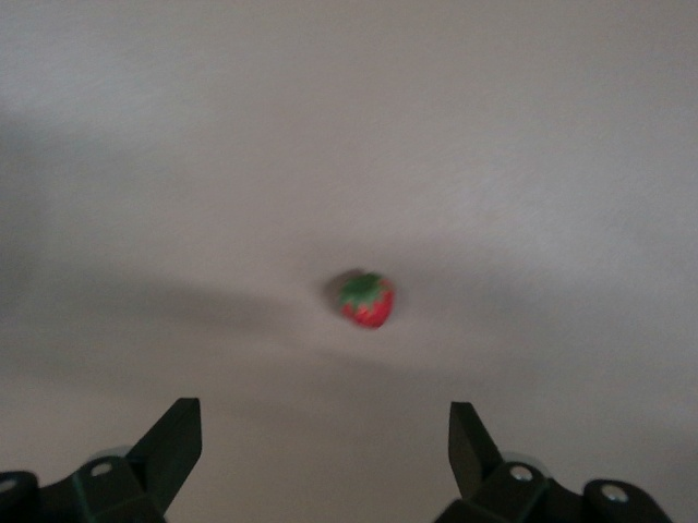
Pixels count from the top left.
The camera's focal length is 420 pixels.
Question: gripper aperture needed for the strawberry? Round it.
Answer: 0.03 metres

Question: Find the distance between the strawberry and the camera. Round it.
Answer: 0.24 metres

